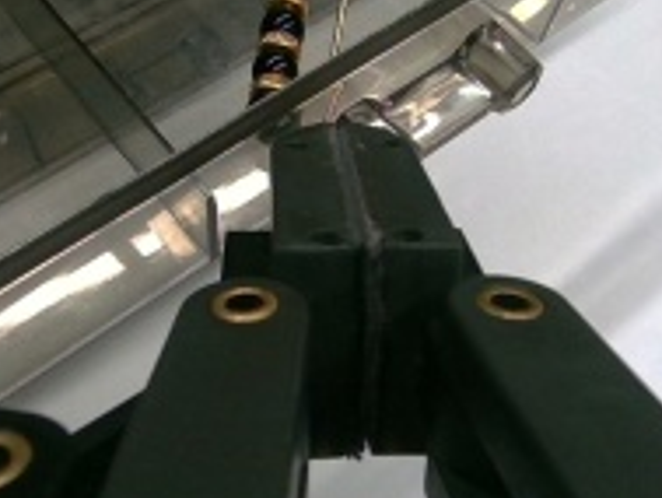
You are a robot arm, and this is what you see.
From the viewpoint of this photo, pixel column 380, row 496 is 6.3 in away.
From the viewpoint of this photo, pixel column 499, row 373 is 2.7 in away.
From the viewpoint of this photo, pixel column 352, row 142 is 4.4 in away.
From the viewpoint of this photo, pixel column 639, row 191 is 8.0 in away.
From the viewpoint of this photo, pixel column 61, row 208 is 7.4 in away.
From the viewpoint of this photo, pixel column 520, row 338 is 2.9 in away.
